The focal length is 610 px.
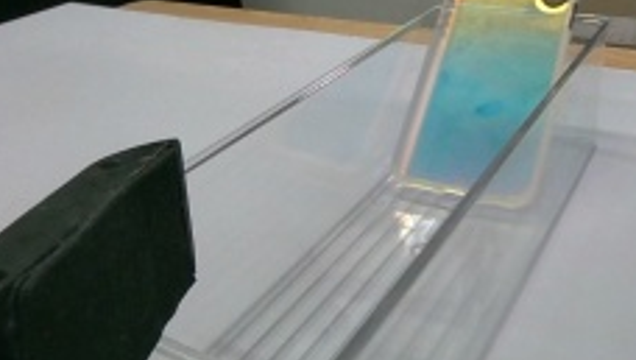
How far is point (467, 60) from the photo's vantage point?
30.8 cm

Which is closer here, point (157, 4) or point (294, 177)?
point (294, 177)

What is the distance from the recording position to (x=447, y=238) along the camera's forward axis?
159mm

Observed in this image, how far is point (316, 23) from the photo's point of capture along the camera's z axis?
64.7 centimetres

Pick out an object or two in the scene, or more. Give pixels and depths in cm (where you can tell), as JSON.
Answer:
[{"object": "iridescent phone case", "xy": [492, 82], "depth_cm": 29.7}, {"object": "long clear plastic tray", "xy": [372, 277]}]

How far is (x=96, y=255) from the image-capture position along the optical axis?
0.076 m

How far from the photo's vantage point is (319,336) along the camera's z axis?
23.3 centimetres

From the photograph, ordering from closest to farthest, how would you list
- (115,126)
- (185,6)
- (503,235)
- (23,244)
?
(23,244)
(503,235)
(115,126)
(185,6)

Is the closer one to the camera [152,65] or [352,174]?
[352,174]

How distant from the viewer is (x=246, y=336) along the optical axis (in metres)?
0.241

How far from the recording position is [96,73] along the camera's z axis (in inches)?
20.76

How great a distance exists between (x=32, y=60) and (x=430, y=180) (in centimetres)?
43.3

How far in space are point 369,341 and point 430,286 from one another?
30mm

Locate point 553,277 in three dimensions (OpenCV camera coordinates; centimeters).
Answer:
(9.5, 4.0, 23.8)

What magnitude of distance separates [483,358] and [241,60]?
0.365m

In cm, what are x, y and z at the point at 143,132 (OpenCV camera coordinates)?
(-11.0, -3.2, 41.3)

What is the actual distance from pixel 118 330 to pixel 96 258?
0.010 m

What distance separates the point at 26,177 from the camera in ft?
1.256
